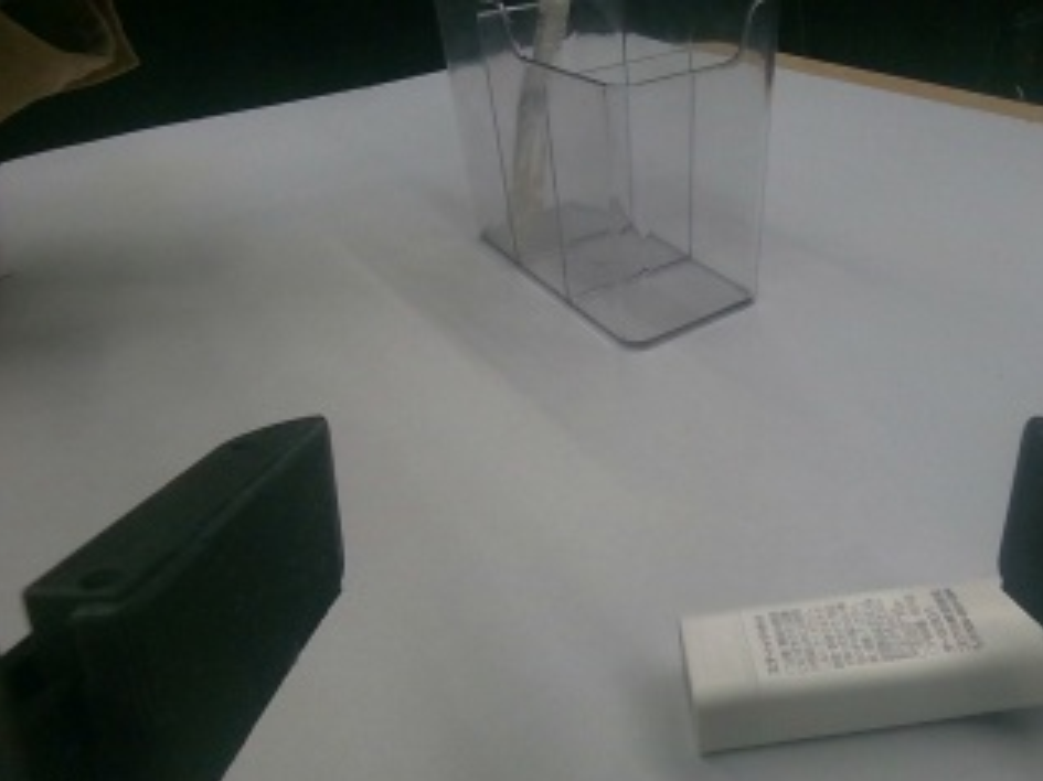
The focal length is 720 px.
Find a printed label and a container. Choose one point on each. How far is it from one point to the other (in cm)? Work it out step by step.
Printed label: at (865, 653), depth ≈ 12.8 cm
Container: at (620, 170), depth ≈ 20.9 cm
Offset in the image plane ≈ 11.9 cm
Depth offset = 20.9 − 12.8 = 8.1 cm
Distance = √(offset in the image plane² + depth offset²) = √(11.9² + 8.1²) = 14.4 cm
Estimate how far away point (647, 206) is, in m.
0.22
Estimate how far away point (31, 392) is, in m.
0.25
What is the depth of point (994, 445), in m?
0.20
